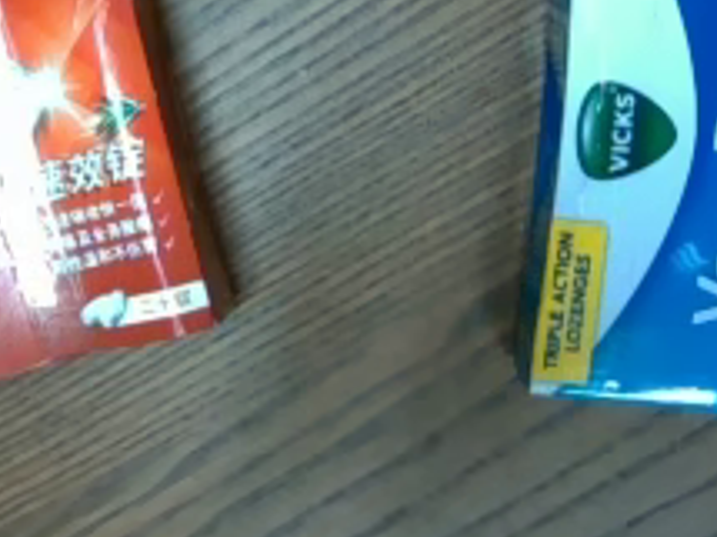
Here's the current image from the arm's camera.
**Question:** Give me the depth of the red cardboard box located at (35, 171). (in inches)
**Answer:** Somewhere near 9.0 inches.

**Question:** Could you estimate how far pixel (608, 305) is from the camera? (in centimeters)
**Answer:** It's 23.3 centimeters away.

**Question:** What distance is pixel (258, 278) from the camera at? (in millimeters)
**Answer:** It's about 263 millimeters away.

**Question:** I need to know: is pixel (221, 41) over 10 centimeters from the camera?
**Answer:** Yes.

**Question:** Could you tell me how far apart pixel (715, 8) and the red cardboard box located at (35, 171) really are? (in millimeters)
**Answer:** They're about 144 millimeters apart.

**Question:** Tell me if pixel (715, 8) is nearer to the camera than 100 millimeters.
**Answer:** No.

